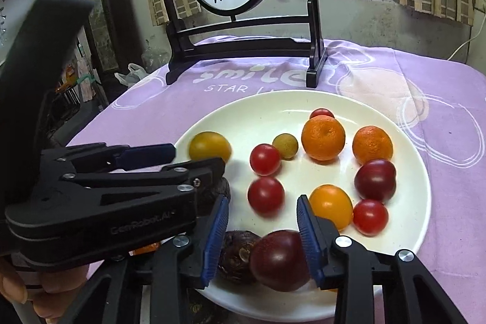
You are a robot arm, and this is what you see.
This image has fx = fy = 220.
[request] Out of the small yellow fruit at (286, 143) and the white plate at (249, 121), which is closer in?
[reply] The small yellow fruit is nearer the lens.
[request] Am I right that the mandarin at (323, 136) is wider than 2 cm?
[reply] yes
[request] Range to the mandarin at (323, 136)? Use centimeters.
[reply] Approximately 19.9 cm.
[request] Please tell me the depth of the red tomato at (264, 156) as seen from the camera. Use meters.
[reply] Depth: 0.201 m.
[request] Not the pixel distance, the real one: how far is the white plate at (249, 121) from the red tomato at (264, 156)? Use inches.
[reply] Just about 3.2 in.
